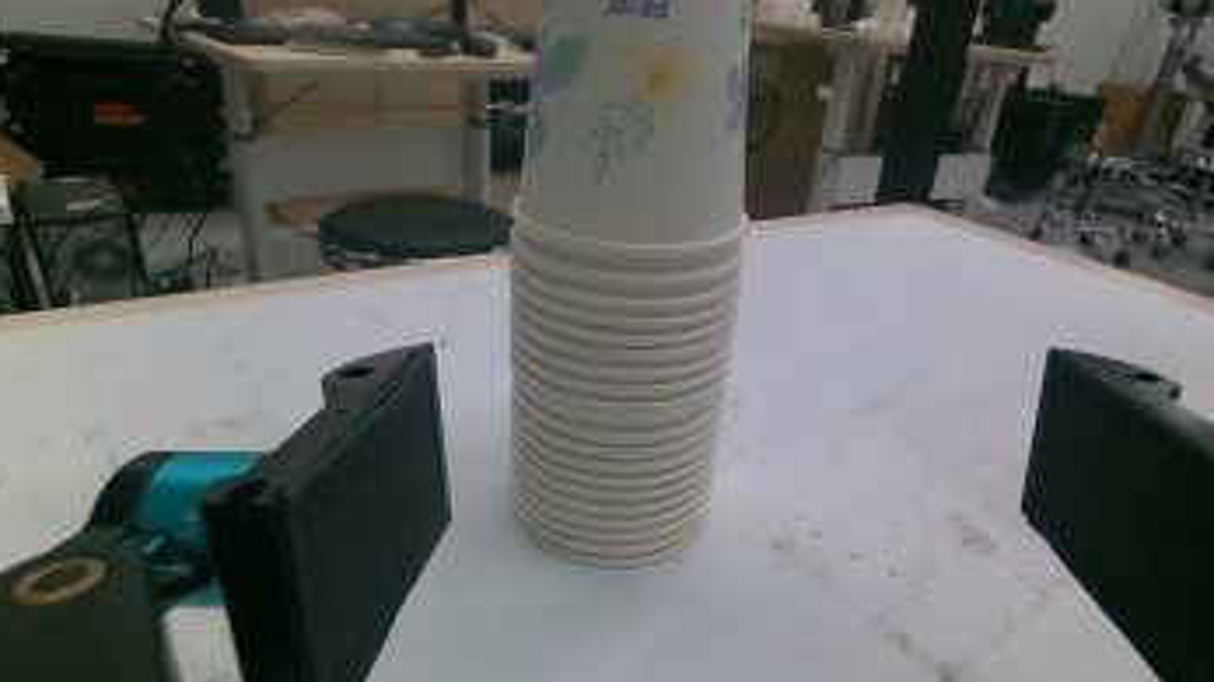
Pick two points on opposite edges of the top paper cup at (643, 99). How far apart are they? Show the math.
Actual size ≈ 5.7 cm
Endpoints: (534, 95), (747, 104)
Size in the image = sqrt((747 - 534)^2 + (104 - 95)^2) = 213 px
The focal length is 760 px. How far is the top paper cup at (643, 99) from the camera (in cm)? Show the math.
Depth = focal length * actual size / size in the image = 760 * 5.7 / 213 = 20.3 cm
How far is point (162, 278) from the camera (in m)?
1.748
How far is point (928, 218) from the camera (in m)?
0.741
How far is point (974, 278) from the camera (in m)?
0.571
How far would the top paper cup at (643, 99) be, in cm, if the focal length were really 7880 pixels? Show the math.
Depth = focal length * actual size / size in the image = 7880 * 5.7 / 213 = 210.9 cm
